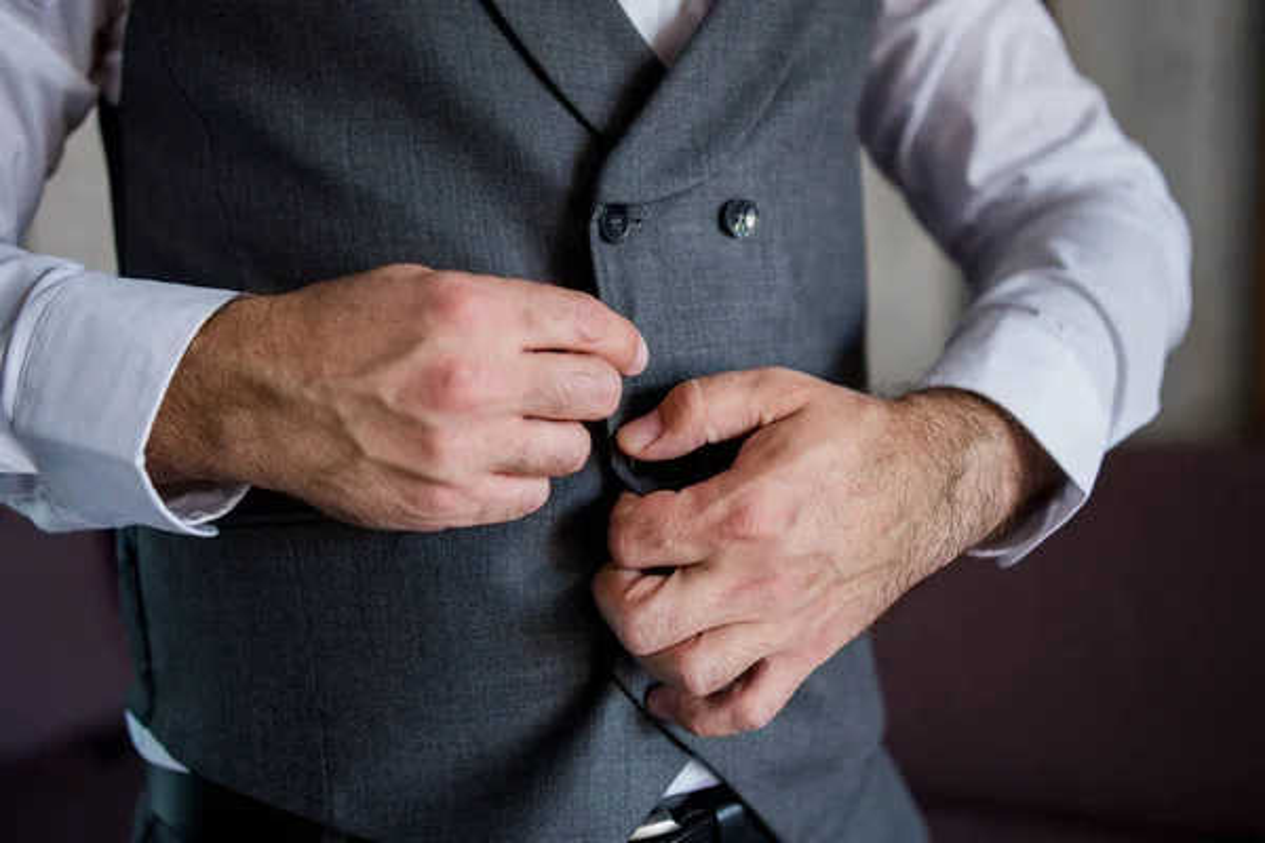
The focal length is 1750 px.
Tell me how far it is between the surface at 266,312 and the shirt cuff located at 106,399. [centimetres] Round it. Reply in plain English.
The actual distance between the surface at 266,312 and the shirt cuff located at 106,399 is close to 6 centimeters.
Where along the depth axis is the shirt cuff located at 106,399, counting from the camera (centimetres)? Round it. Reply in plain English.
The estimated depth of the shirt cuff located at 106,399 from the camera is 61 centimeters.
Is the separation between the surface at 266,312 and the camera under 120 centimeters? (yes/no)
Yes.
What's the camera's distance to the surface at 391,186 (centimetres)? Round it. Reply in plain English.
The camera is separated from the surface at 391,186 by 65 centimeters.
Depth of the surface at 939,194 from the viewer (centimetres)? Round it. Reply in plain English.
Relative to the camera, the surface at 939,194 sits at a depth of 86 centimeters.
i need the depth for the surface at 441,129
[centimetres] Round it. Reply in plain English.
Measured from the camera, the surface at 441,129 is 65 centimeters away.
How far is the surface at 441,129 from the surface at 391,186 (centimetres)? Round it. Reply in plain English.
The straight-line distance between the surface at 441,129 and the surface at 391,186 is 3 centimeters.
